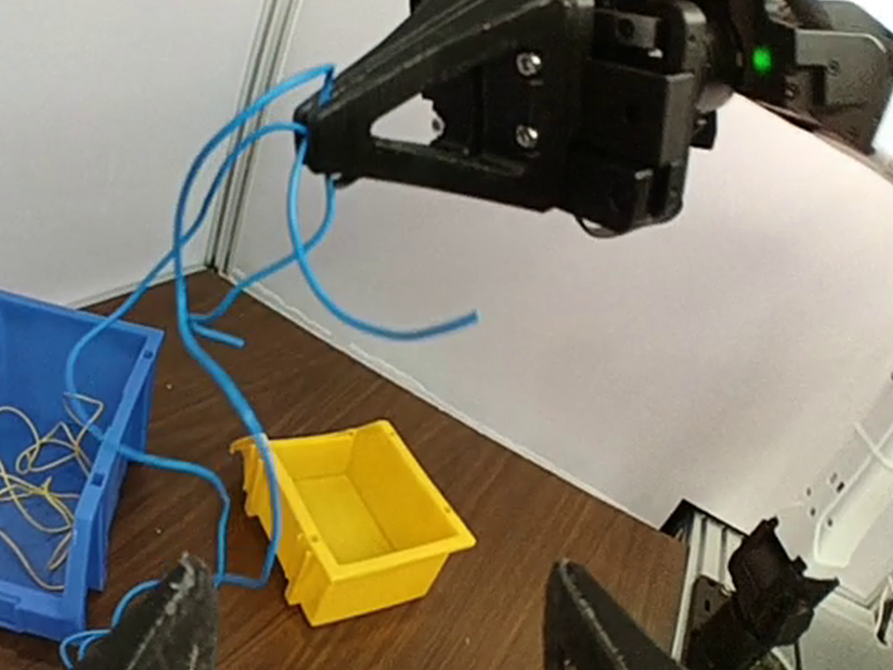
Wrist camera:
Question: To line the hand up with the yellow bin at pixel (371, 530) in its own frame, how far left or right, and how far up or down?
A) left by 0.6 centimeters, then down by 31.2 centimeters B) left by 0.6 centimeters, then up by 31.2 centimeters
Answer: A

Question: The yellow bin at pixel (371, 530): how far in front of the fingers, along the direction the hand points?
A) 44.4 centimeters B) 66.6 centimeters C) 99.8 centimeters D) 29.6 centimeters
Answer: D

